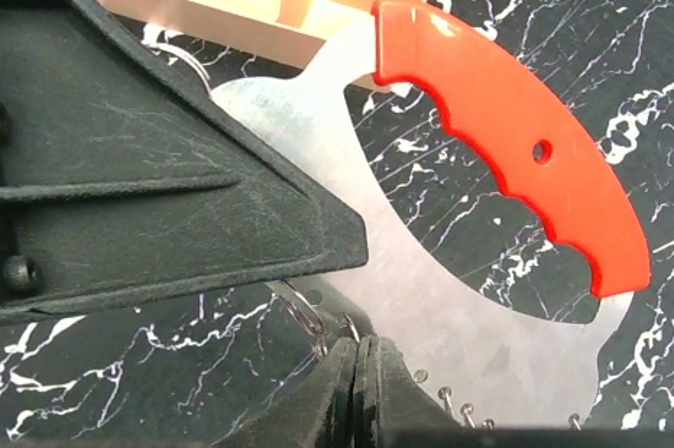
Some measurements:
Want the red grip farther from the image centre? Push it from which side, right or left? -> left
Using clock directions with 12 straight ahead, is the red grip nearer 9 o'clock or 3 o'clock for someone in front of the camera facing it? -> 9 o'clock
